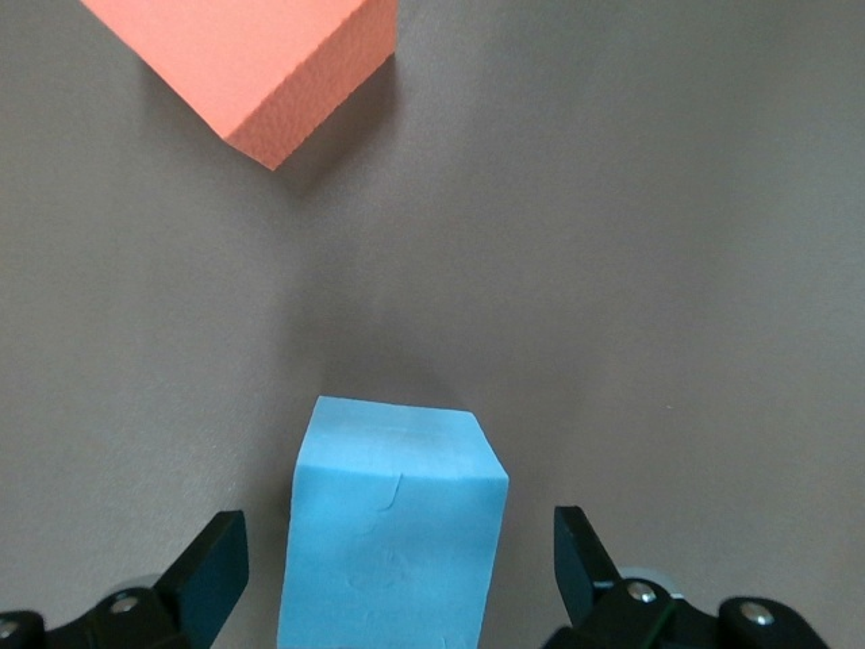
### If the orange block at x=262, y=68 tows the blue block at x=400, y=486 behind it, which way is the pair heading in the image, left or right?
[1] left
[2] right
[1]

### Would pushing the blue block at x=400, y=486 away from the orange block at x=262, y=68 send it rightward in this image?
[1] yes
[2] no
[1]

